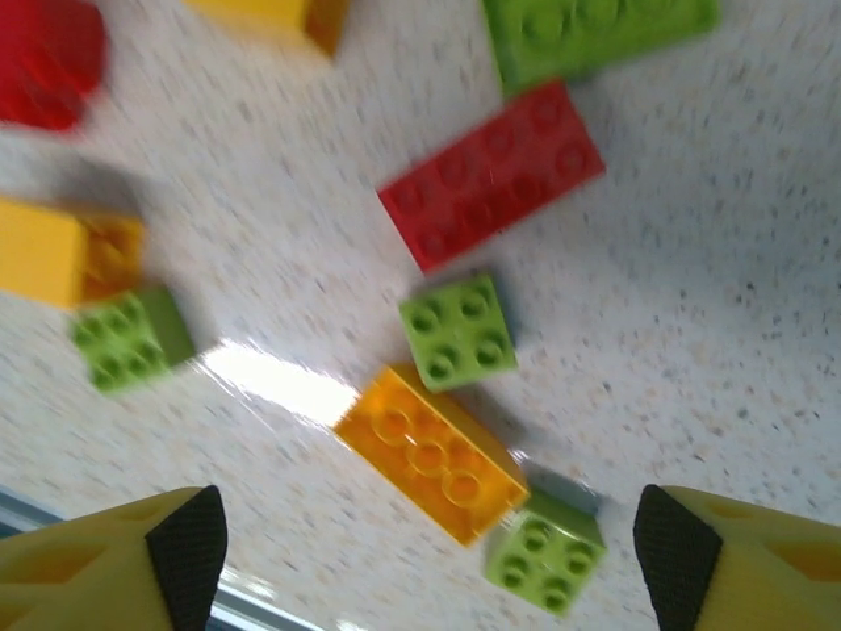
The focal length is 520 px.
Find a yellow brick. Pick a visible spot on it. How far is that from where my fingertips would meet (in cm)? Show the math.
Where the fingertips would meet: pixel (430, 511), depth ~ 9.3 cm
Yellow brick: pixel (418, 439), depth ~ 17.3 cm
Ahead = object depth - fingertip depth = 17.3 - 9.3 = 8.0 cm
Right of the fingertips ~ -0.3 cm
Down from the fingertips ~ 0.5 cm
Distance = sqrt(ahead**2 + right**2 + down**2) = sqrt(8.0**2 + (-0.3)**2 + 0.5**2) = 8.0 cm
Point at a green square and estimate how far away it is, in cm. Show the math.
Location: (460, 341)
Edge pixels: (442, 288), (474, 382)
Apparent size = sqrt((474 - 442)**2 + (382 - 288)**2) = 99 px
Real size ~ 3.2 cm
Depth = focal length * real size / apparent size = 520 * 3.2 / 99 = 16.8 cm
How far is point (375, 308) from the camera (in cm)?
18.8
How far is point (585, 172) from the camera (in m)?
0.151
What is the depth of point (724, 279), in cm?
16.9
